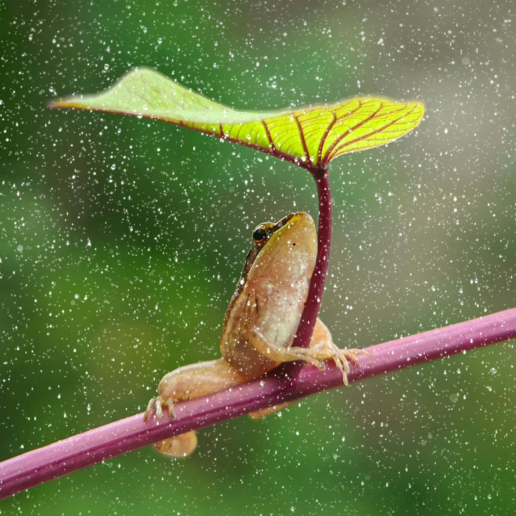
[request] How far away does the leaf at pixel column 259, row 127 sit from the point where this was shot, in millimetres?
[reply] 214mm.
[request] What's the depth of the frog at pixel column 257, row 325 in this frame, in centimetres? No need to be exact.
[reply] 29cm.
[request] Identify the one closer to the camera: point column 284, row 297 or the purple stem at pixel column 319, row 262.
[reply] The purple stem at pixel column 319, row 262.
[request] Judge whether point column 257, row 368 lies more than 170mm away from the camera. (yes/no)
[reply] Yes.
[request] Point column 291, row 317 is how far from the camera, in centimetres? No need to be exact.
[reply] 29cm.
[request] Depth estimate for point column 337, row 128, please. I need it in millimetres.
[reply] 219mm.
